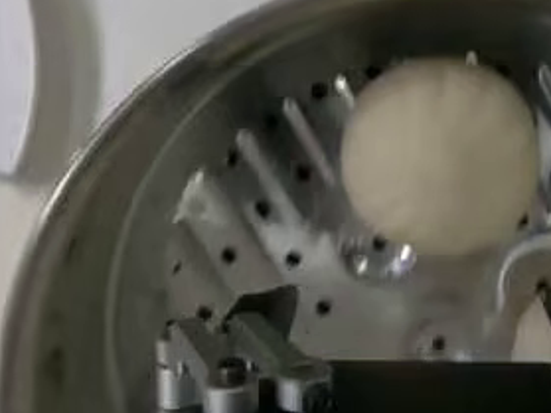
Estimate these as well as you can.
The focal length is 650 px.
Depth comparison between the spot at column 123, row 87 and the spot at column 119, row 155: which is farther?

The spot at column 123, row 87.

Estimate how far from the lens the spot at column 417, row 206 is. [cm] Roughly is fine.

22 cm.

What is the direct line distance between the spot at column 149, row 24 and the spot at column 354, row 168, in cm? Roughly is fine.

23 cm.

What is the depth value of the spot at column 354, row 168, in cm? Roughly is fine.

23 cm.

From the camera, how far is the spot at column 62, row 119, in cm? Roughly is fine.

44 cm.

